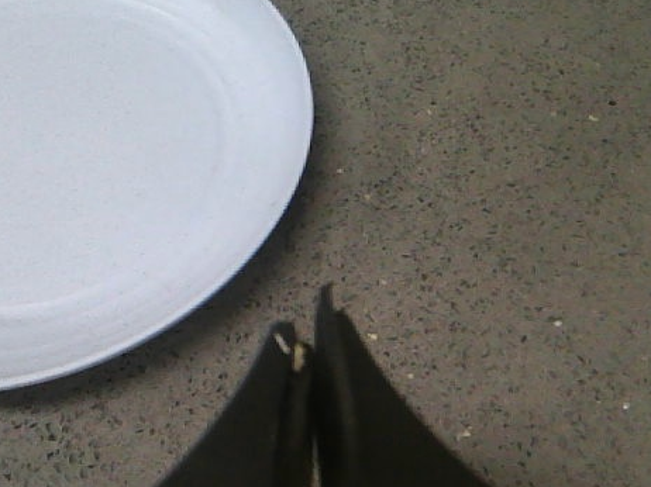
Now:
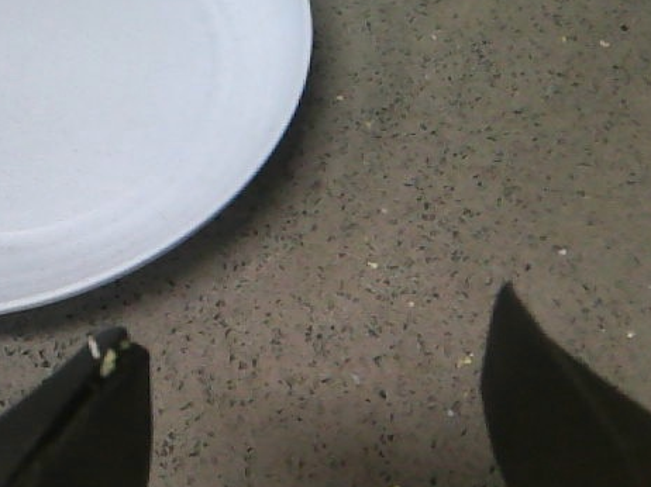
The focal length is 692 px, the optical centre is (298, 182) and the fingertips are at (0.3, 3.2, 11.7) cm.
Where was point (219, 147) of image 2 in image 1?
[223, 220]
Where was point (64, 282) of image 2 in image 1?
[71, 356]
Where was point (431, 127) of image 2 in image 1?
[428, 199]
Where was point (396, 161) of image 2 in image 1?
[395, 232]
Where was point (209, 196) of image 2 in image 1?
[212, 270]
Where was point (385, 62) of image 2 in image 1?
[383, 136]
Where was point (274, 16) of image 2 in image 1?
[276, 94]
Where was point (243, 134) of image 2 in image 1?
[246, 208]
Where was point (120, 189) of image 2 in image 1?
[127, 262]
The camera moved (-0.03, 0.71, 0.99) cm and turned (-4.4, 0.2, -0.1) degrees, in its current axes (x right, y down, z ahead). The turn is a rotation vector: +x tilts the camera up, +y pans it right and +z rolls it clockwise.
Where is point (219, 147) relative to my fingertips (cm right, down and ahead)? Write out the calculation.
In image 1: (223, 220)
Lens distortion: small
With the camera's turn undone = (223, 220) rotated by (4.4, -0.2, 0.1) degrees = (221, 167)
Disparity in y = 167 - 147 = 20 px
Pixels from centre = 167 - 182 = -15 px
Depth = (focal length × move down - pixels from centre × move ahead) / disparity = (692 × 0.71 - (-15) × 0.99) / 20 = (491.32 - (-14.85)) / 20 = 506.17 / 20 = 25.3 cm
Right of the camera = (x - centre x) × depth / focal length = (219 - 298) × 25.3 / 692 = -2.9 cm
Down from the camera = (y - centre y) × depth / focal length = (147 - 182) × 25.3 / 692 = -1.3 cm
From the fingertips = (right, down, depth) - fingertips = (-2.9, -1.3, 25.3) - (0.3, 3.2, 11.7) = (-3.2, -4.5, 13.6) cm
Between the fingers? no
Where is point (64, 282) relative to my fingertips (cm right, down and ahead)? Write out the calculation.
In image 1: (71, 356)
Lens distortion: small
With the camera's turn undone = (71, 356) rotated by (4.4, -0.2, 0.1) degrees = (72, 300)
Disparity in y = 300 - 282 = 18 px
Pixels from centre = 300 - 182 = 118 px
Depth = (focal length × move down - pixels from centre × move ahead) / disparity = (692 × 0.71 - 118 × 0.99) / 18 = (491.32 - 116.82) / 18 = 374.5 / 18 = 20.8 cm
Right of the camera = (x - centre x) × depth / focal length = (64 - 298) × 20.8 / 692 = -7.0 cm
Down from the camera = (y - centre y) × depth / focal length = (282 - 182) × 20.8 / 692 = 3.0 cm
From the fingertips = (right, down, depth) - fingertips = (-7.0, 3.0, 20.8) - (0.3, 3.2, 11.7) = (-7.3, -0.2, 9.1) cm
Between the fingers? no
